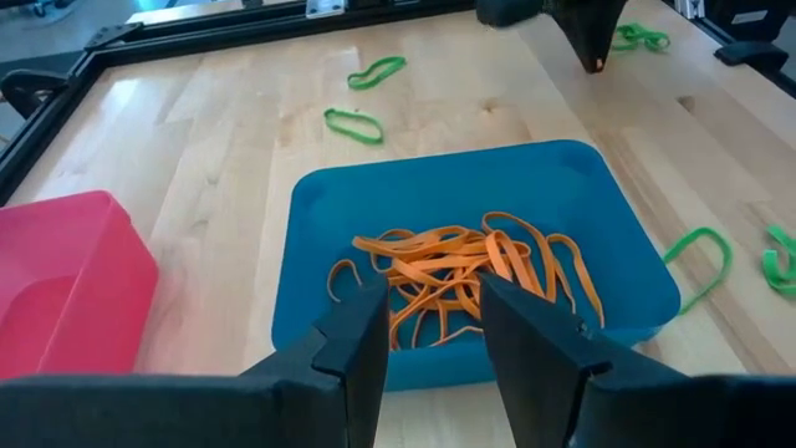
**Give the straight-line distance between the blue plastic basket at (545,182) and the tool tip. (Unit: cm)**
approximately 18.0 centimeters

